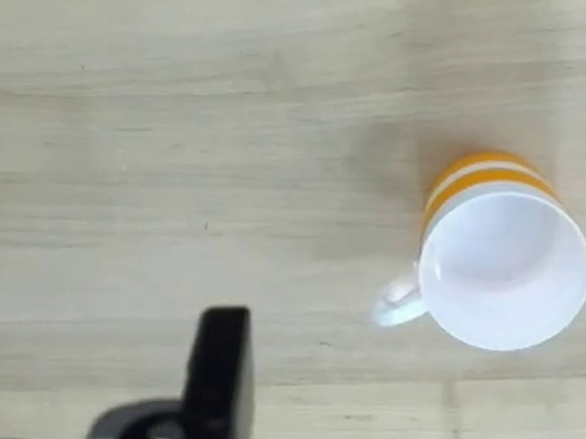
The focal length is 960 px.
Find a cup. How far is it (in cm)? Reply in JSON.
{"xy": [500, 278], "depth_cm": 43.1}
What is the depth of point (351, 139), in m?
0.478
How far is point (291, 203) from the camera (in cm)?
49.1
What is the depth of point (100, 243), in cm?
50.6
